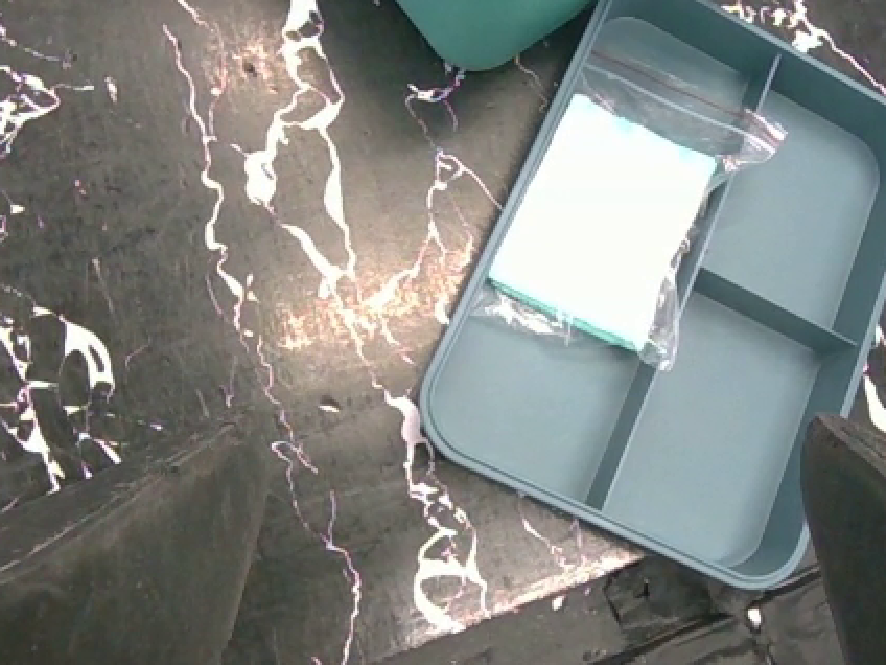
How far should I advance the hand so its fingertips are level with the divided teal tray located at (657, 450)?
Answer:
Approximately 11.0cm.
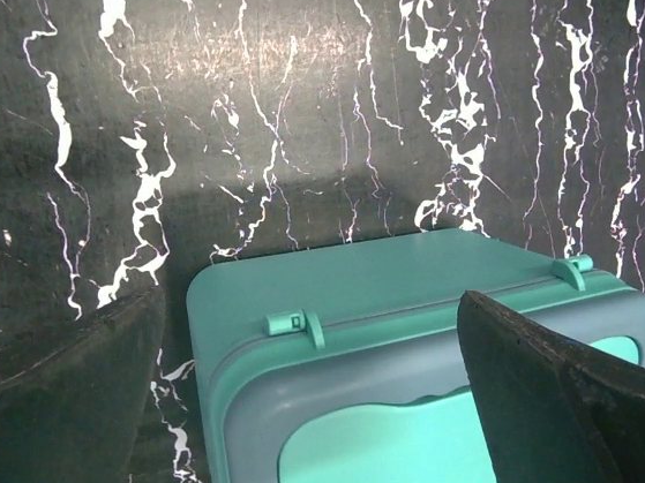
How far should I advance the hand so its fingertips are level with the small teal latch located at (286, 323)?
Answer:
Approximately 1.6cm.
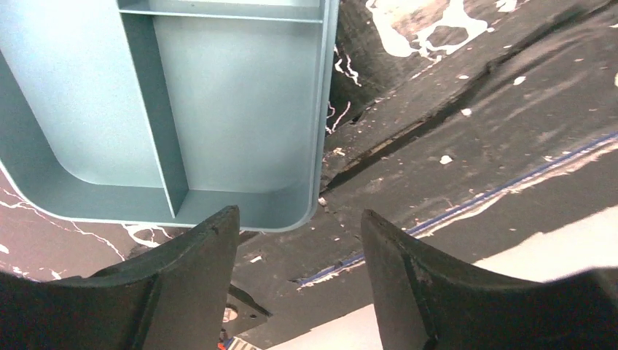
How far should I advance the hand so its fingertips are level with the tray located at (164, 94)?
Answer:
Approximately 4.7cm.
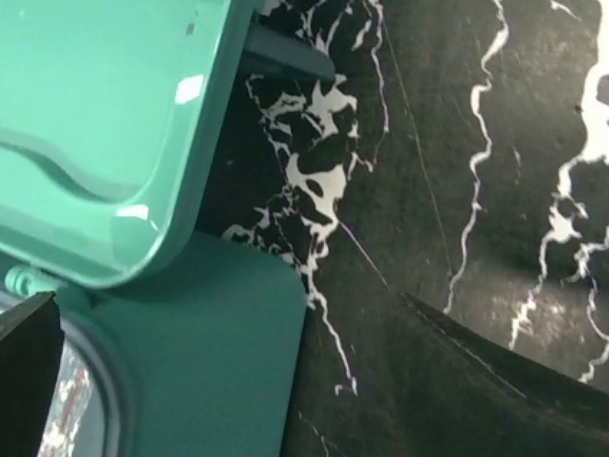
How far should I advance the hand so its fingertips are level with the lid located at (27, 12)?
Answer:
Approximately 11.8cm.
